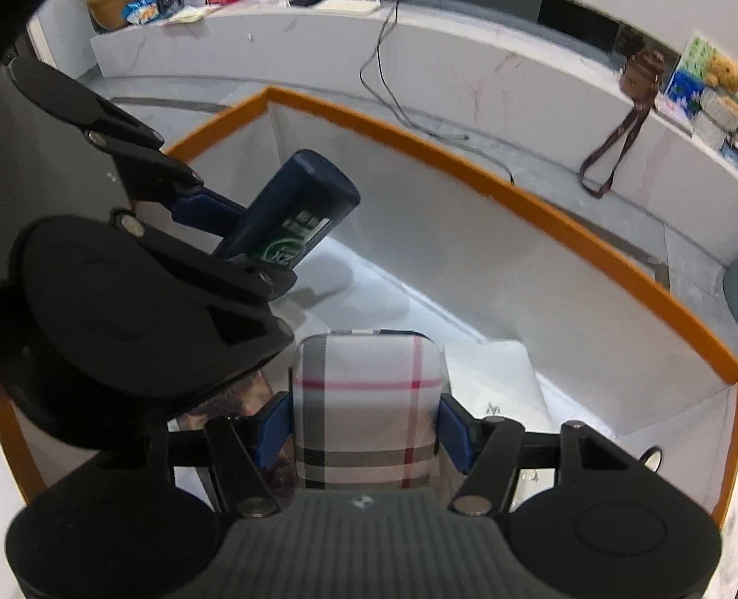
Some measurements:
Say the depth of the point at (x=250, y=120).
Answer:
The estimated depth of the point at (x=250, y=120) from the camera is 18.2 cm.
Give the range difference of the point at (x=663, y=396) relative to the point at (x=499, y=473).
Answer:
The front-to-back separation from the point at (x=499, y=473) back to the point at (x=663, y=396) is 7.0 cm.
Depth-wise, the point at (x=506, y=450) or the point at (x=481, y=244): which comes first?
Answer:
When the point at (x=506, y=450) and the point at (x=481, y=244) are compared by distance to the camera, the closer is the point at (x=506, y=450).
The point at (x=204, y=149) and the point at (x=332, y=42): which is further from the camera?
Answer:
As for the point at (x=204, y=149) and the point at (x=332, y=42), the farther away is the point at (x=332, y=42).
